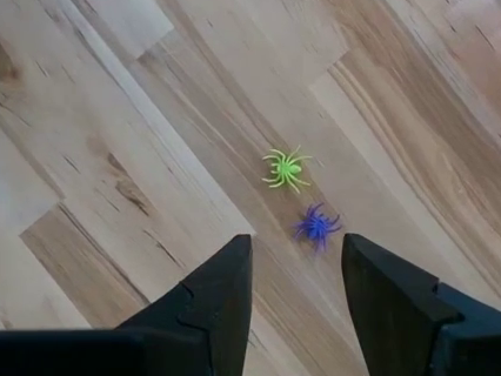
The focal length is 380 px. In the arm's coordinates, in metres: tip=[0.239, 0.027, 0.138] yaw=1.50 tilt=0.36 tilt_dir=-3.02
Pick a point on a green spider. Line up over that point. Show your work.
Green spider: at (287, 168)
Going straight down, the gripper lands at: (298, 210)
Error right in the image ≈ -0.007 m
Error up in the image ≈ 0.029 m
Image right, in the arm's axes = (cos(yaw), sin(yaw)) = (cos(1.50), sin(1.50)) = (0.071, 0.997)
Image up, in the arm's axes = (-sin(yaw), cos(yaw)) = (-0.997, 0.071)
Move = error right · image right + error up · image up = -0.007 · (0.071, 0.997) + 0.029 · (-0.997, 0.071) = (-0.029, -0.005) m
Goal = tip + move = (0.239, 0.027) + (-0.029, -0.005) = (0.210, 0.022) m
Length of the move = √((-0.029)² + (-0.005)²) = 0.029 m
Lined up before the move (within 0.02 m)? 0.029 ≥ 0.02, so no
